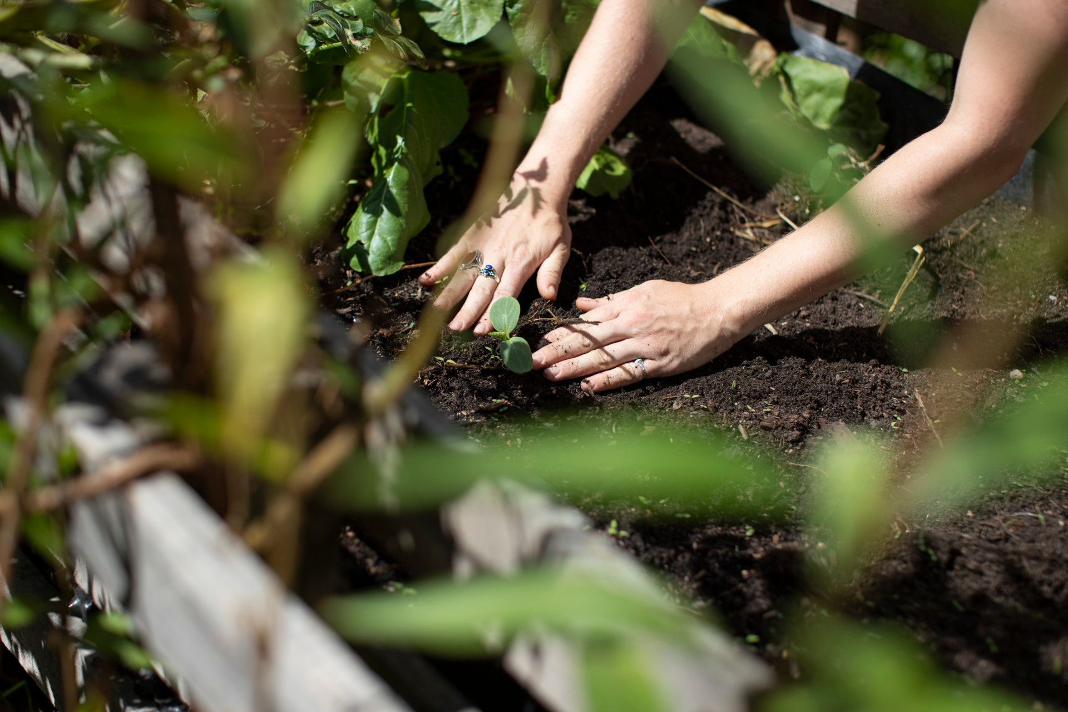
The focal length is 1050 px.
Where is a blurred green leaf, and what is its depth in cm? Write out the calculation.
Position in the image: (507, 612)
Endpoints: (327, 618), (689, 618)
Apparent size = 689 − 327 = 362 px
Physical size ≈ 13.0 cm
Distance from the camera = focal length × physical size ÷ apparent size = 1050 × 13.0 ÷ 362 = 37.7 cm
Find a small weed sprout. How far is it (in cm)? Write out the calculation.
Position in the image: (504, 335)
Endpoints: (499, 299), (521, 372)
Apparent size = √((521 − 499)² + (372 − 299)²) = 76 px
Physical size ≈ 5.5 cm
Distance from the camera = focal length × physical size ÷ apparent size = 1050 × 5.5 ÷ 76 = 76.0 cm
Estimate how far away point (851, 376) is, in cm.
81.1
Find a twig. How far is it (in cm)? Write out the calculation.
Position in the image: (112, 475)
Endpoints: (23, 505), (200, 454)
Apparent size = √((200 − 23)² + (505 − 454)²) = 184 px
Physical size ≈ 8.0 cm
Distance from the camera = focal length × physical size ÷ apparent size = 1050 × 8.0 ÷ 184 = 45.7 cm
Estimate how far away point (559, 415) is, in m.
0.755
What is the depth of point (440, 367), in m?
0.785
